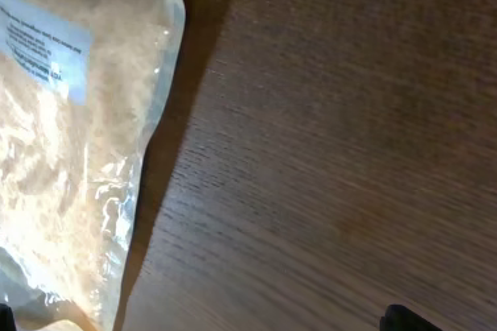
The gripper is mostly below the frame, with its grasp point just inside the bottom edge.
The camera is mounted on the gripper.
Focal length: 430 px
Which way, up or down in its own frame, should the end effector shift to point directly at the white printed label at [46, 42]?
Up

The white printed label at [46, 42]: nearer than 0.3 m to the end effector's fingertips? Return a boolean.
True

